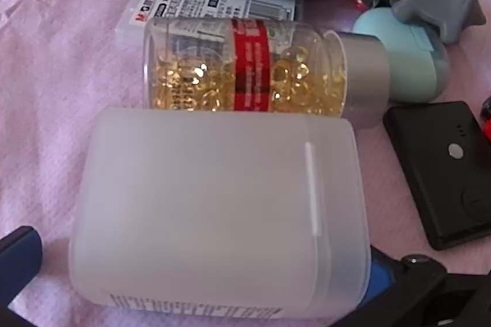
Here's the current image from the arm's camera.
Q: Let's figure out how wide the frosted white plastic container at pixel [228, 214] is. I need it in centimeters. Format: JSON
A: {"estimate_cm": 8.1}
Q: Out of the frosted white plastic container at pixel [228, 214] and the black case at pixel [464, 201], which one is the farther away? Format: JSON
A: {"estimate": "black case"}
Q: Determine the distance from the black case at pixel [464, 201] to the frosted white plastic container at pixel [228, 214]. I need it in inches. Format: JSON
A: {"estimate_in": 4.4}
